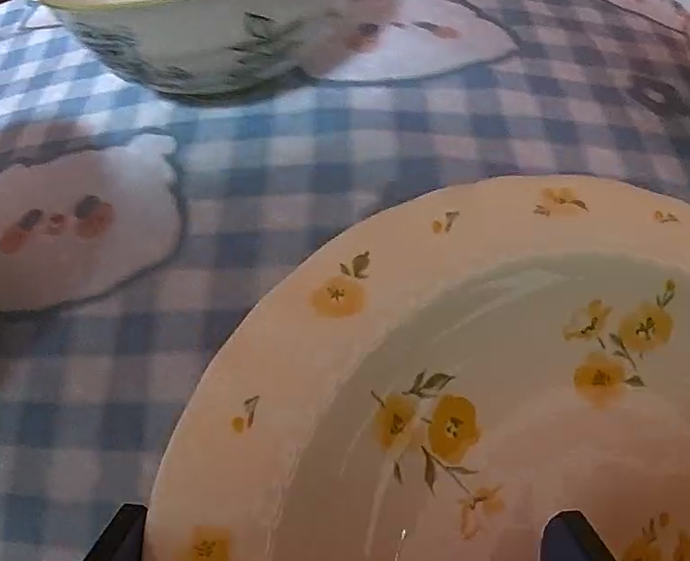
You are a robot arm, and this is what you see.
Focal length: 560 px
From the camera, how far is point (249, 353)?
Around 0.112 m.

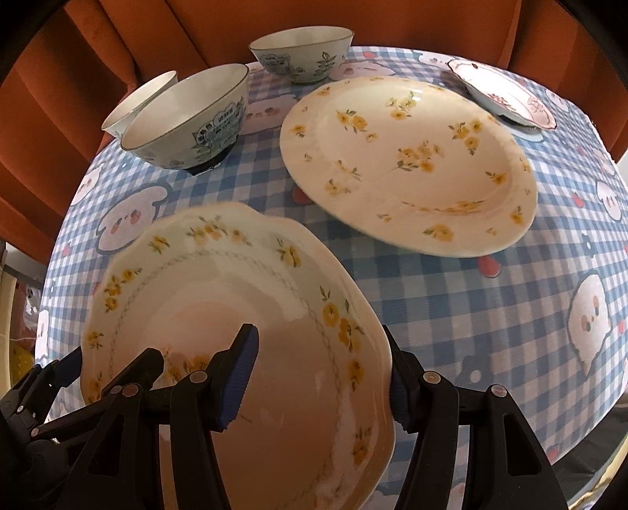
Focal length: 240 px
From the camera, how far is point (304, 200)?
Around 0.171 m.

